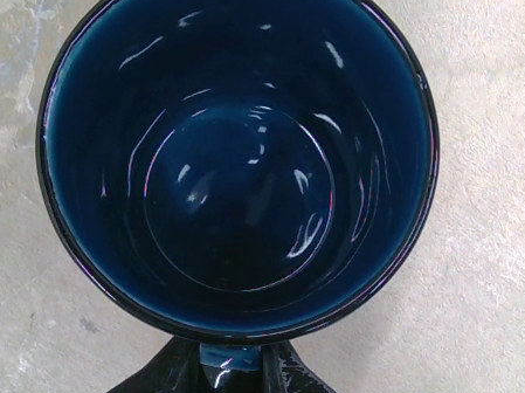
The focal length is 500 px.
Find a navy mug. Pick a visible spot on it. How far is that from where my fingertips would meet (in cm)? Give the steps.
Where the fingertips would meet: at (233, 337), depth ≈ 14.8 cm
Navy mug: at (236, 153), depth ≈ 16.1 cm
Ahead = object depth - fingertip depth = 16.1 - 14.8 = 1.3 cm
Right of the fingertips ≈ 0.0 cm
Down from the fingertips ≈ -5.6 cm
Straight-line distance = √(ahead² + right² + down²) = √(1.3² + 0.0² + (-5.6)²) = 5.7 cm
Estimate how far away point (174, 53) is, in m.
0.133
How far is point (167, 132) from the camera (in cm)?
15.7
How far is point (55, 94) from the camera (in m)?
0.109
